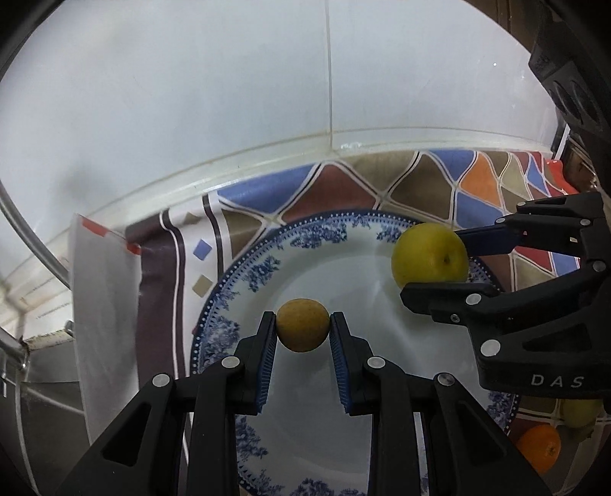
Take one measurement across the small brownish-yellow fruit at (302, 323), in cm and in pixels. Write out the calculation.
True size: about 2.7 cm
Edge pixels: (302, 298), (302, 351)
Size in the image = 351 - 298 = 53 px
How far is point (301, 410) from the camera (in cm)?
10.9
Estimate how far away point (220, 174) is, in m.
0.181
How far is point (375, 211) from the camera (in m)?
0.186
